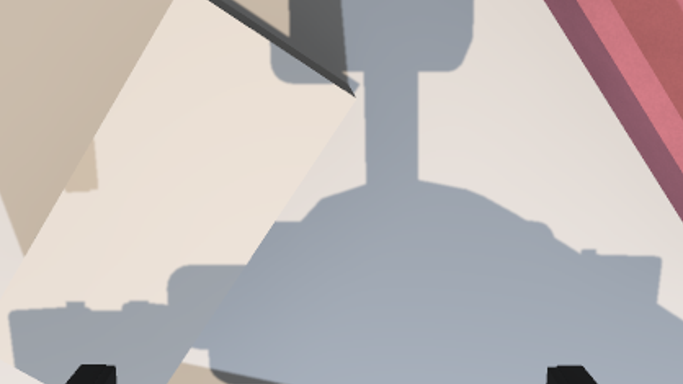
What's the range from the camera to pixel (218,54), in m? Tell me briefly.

The depth of pixel (218,54) is 0.144 meters.

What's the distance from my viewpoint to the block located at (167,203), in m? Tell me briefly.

The distance from the camera to the block located at (167,203) is 0.152 meters.

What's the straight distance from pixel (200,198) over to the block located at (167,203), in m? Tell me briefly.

The segment joining pixel (200,198) and the block located at (167,203) has a length of 0.008 meters.

